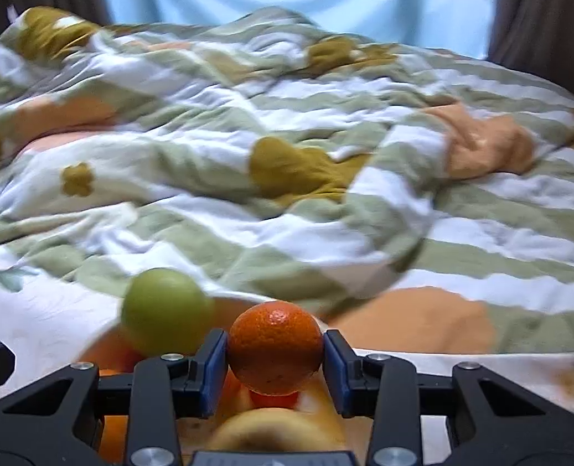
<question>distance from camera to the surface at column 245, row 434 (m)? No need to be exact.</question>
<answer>approx. 0.16 m</answer>
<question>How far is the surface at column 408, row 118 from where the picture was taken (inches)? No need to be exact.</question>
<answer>approx. 26 in</answer>
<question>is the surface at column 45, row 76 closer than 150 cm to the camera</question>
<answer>yes</answer>
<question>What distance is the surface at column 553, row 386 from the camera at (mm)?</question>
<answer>approx. 229 mm</answer>
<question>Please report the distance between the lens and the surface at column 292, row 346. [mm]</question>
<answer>approx. 126 mm</answer>
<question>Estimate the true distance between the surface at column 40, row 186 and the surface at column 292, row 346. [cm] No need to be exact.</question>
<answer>approx. 65 cm</answer>
